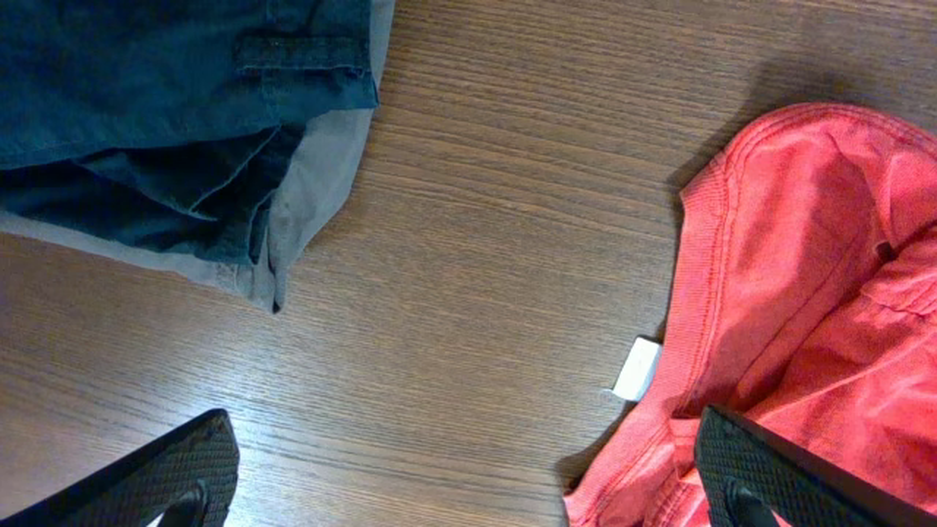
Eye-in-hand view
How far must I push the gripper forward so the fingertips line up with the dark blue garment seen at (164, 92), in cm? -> 10.9 cm
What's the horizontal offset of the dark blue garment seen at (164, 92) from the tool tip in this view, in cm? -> 11.0 cm left
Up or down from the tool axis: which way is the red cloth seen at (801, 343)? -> Down
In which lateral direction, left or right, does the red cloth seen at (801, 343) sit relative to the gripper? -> Right
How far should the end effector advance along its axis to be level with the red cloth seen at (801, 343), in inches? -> 4.5 in
